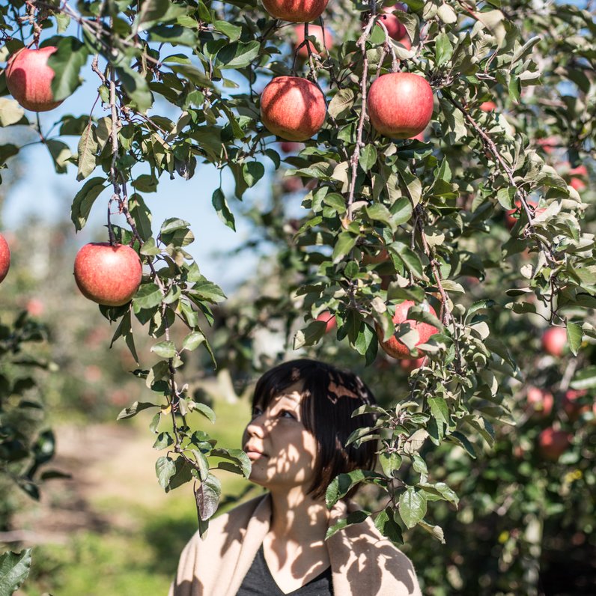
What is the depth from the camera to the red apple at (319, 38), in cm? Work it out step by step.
Opposite edges: (295, 41), (333, 41)
True size across the line of sight ≈ 10.2 cm
Size in the image = 333 - 295 = 38 px
Focal length ≈ 680 px
Depth = focal length * true size / size in the image = 680 * 10.2 / 38 = 182.5 cm
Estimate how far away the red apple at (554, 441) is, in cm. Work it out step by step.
Opposite edges: (552, 427), (552, 460)
True size across the line of sight ≈ 11.4 cm
Size in the image = 460 - 427 = 33 px
Depth = focal length * true size / size in the image = 680 * 11.4 / 33 = 234.9 cm
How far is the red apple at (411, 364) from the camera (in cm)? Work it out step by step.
Opposite edges: (400, 364), (424, 360)
True size across the line of sight ≈ 7.7 cm
Size in the image = sqrt((424 - 400)^2 + (364 - 360)^2) = 24 px
Depth = focal length * true size / size in the image = 680 * 7.7 / 24 = 218.2 cm
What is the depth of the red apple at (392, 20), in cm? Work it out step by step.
Opposite edges: (393, 5), (399, 41)
True size across the line of sight ≈ 8.7 cm
Size in the image = sqrt((399 - 393)^2 + (41 - 5)^2) = 36 px
Depth = focal length * true size / size in the image = 680 * 8.7 / 36 = 164.3 cm
